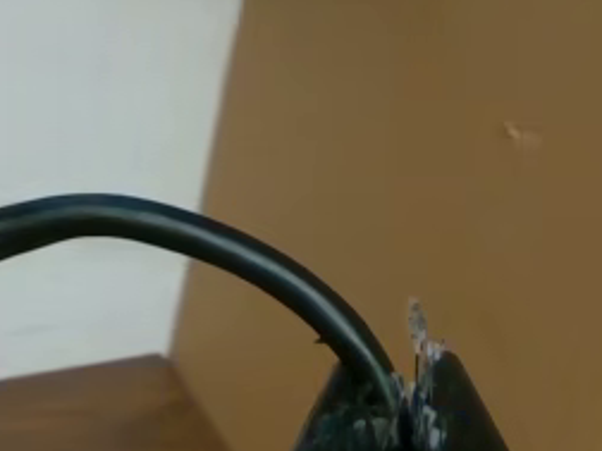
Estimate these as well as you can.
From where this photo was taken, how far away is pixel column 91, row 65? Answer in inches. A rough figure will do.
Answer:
23 inches
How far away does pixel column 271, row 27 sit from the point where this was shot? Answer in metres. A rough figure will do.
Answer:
0.58 metres
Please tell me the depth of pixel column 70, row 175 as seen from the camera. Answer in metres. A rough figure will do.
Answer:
0.62 metres
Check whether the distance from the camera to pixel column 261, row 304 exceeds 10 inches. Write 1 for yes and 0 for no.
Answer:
1
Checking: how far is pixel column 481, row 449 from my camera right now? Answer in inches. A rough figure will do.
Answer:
3 inches
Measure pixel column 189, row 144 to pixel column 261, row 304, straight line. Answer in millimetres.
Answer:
150 millimetres
